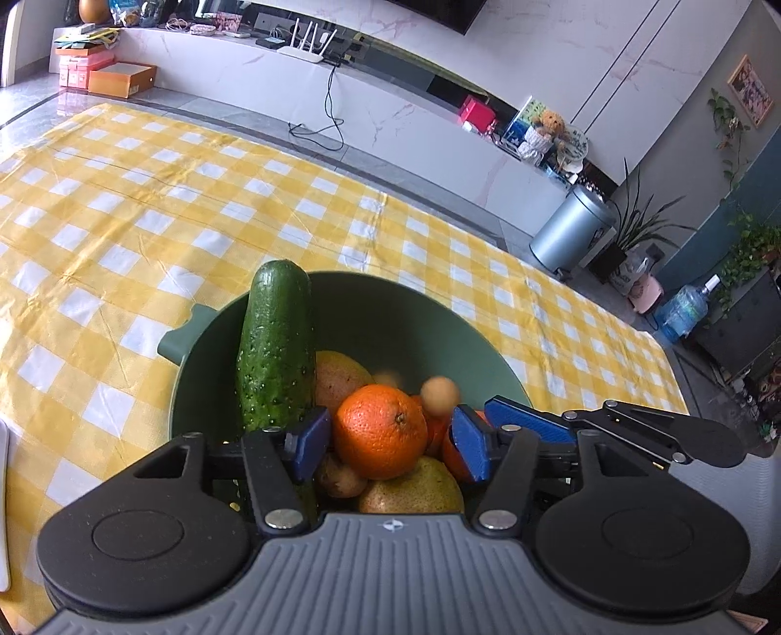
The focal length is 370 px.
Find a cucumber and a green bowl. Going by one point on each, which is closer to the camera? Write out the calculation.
Cucumber: at (275, 362), depth ≈ 14.8 cm
Green bowl: at (380, 323), depth ≈ 23.2 cm
Compare the depths: 14.8 < 23.2
Closer to the camera: cucumber
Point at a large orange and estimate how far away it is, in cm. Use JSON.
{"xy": [380, 435], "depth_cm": 14.3}
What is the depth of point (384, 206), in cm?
43.9
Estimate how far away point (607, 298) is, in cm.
177.1
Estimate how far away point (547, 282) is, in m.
0.523
